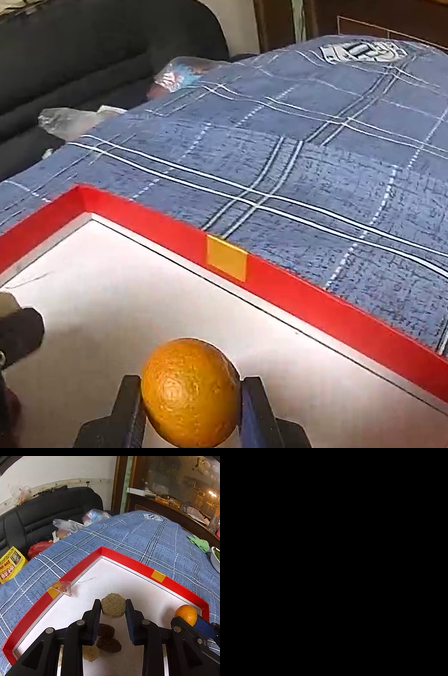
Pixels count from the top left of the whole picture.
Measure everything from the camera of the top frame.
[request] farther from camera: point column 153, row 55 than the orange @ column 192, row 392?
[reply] Yes.
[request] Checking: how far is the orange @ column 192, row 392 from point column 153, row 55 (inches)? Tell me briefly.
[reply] Straight line: 46.1 inches.
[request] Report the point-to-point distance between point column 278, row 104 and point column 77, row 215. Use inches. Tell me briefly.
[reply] It's about 8.9 inches.
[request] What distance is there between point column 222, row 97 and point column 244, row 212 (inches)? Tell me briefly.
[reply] Looks like 7.6 inches.
